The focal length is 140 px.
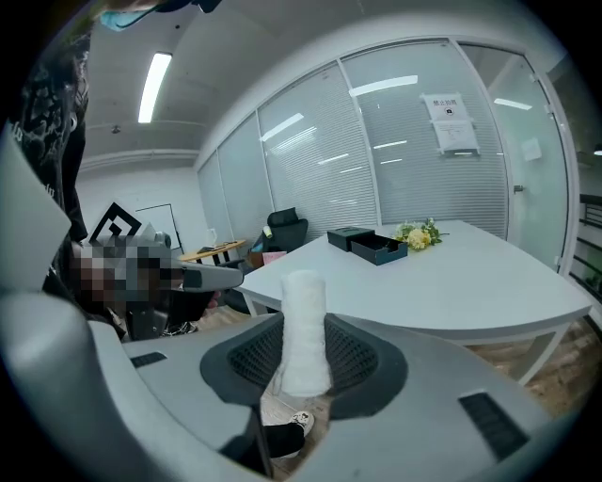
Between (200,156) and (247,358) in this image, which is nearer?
(247,358)

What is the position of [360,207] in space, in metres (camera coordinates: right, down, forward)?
(0.479, -0.291, 1.145)

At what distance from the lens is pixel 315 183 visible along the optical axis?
130.1cm

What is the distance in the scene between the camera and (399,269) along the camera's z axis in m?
0.364

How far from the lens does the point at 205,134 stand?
213.3 centimetres

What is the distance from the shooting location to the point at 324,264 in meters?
0.526

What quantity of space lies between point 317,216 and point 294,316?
4.362 ft

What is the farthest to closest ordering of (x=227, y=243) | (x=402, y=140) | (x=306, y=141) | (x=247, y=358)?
(x=227, y=243)
(x=306, y=141)
(x=402, y=140)
(x=247, y=358)

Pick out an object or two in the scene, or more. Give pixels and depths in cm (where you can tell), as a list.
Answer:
- small white roll [305, 331]: 9.5 cm
- box [384, 248]

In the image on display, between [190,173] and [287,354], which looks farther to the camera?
[190,173]

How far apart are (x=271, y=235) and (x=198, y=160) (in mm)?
2894

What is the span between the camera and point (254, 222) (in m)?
1.907

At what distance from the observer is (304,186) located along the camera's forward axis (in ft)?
4.505

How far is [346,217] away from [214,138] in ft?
8.850

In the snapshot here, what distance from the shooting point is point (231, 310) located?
5.209 ft

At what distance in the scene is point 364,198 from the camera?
1107mm

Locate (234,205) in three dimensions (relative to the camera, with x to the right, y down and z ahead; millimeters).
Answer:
(-1091, -568, 2070)

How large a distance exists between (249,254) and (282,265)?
1.134 meters
